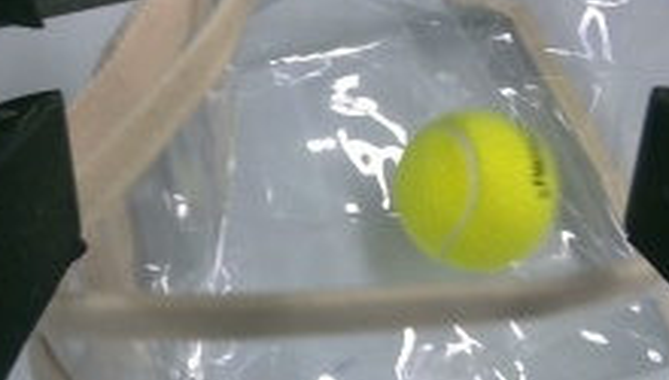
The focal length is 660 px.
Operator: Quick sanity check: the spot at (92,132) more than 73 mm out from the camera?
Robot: Yes.
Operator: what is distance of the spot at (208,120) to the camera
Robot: Its depth is about 360 mm.
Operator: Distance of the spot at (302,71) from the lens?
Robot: Estimated at 368 mm.
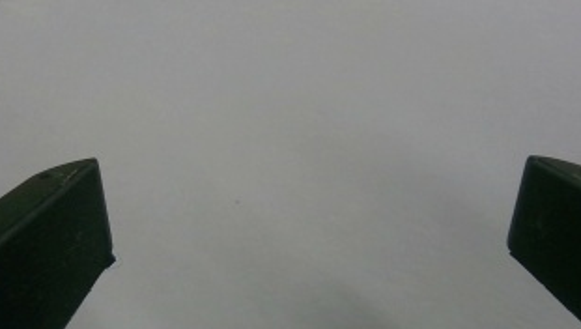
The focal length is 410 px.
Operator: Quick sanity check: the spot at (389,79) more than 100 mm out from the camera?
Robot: Yes.
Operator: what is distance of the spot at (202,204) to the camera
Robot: Its depth is about 172 mm.
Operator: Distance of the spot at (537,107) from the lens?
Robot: Estimated at 201 mm.
